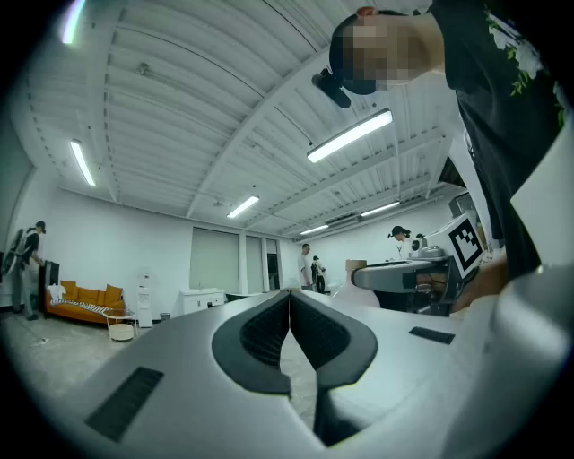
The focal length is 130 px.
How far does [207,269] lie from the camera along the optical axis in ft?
13.406

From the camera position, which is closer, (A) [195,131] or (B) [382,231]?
(A) [195,131]

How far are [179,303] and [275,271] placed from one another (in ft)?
13.690

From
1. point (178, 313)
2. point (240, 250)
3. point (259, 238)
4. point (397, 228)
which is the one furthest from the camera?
point (259, 238)

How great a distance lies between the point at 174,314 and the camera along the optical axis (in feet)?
9.091

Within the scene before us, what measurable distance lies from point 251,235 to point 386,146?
18.069ft

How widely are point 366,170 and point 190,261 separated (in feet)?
17.935

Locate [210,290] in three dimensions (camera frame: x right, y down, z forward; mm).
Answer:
(-2463, 1930, 3721)

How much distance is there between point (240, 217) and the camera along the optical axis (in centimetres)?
475.3

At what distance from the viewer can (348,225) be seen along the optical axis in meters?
5.781

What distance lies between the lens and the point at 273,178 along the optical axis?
298.5cm

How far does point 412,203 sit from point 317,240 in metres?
4.687

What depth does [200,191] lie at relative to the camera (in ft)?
8.556

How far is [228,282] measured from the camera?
4503 mm

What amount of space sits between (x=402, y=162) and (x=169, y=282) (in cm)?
702.9

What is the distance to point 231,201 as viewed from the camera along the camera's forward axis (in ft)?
11.961

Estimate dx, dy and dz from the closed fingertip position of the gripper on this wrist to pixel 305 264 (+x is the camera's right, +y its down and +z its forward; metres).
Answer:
(0.484, 0.990, 3.725)

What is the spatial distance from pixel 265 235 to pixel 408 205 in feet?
21.301

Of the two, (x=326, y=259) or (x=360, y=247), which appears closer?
(x=360, y=247)

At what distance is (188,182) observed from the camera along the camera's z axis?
2593 millimetres

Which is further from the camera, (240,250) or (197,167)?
(240,250)

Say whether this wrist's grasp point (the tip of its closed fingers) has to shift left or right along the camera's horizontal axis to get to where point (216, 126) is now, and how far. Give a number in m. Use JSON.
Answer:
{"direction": "left", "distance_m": 1.063}

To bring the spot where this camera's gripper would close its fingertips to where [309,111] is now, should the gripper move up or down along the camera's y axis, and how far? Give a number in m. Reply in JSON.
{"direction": "up", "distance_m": 1.739}

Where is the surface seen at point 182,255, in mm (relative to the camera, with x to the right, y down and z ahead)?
(-3245, 827, 3498)

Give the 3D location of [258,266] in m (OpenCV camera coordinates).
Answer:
(-1.301, 1.657, 5.746)

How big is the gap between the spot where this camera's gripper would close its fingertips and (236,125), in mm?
2314

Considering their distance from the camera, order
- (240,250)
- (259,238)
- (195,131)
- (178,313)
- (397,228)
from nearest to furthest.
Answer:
1. (195,131)
2. (397,228)
3. (178,313)
4. (240,250)
5. (259,238)
